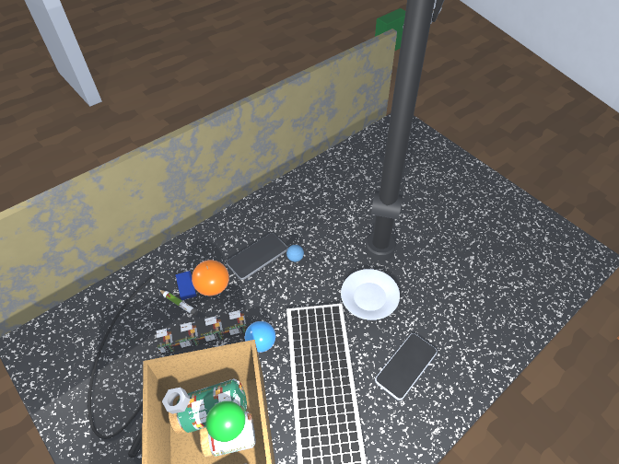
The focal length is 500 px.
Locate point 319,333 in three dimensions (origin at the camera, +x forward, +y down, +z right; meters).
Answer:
(1.109, 0.228, 0.022)

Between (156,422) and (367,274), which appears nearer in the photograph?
(156,422)

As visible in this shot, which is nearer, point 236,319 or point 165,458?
point 165,458

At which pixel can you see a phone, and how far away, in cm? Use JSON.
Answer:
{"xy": [256, 256], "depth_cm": 125.4}

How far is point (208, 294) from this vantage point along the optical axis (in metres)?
1.16

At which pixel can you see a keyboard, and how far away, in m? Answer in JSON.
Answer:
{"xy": [323, 388], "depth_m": 1.035}

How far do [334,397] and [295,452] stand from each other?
130 millimetres

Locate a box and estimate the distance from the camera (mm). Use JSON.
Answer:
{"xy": [201, 331], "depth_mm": 1099}

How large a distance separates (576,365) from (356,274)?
1.07 metres

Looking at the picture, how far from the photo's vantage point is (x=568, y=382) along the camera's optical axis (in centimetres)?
169.3

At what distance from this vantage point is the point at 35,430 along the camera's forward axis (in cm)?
165.1

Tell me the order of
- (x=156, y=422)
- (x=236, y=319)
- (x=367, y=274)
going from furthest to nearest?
(x=367, y=274) → (x=236, y=319) → (x=156, y=422)

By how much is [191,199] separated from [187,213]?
4.7 centimetres

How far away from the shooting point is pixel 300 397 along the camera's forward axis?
3.352 feet

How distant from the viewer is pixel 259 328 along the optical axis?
1066mm

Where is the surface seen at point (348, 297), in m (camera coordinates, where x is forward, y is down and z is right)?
(1.171, 0.157, 0.093)

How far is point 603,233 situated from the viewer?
2101 millimetres

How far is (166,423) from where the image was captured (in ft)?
3.21

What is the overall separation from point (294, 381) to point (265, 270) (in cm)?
30.2

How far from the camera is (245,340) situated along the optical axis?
1078 millimetres
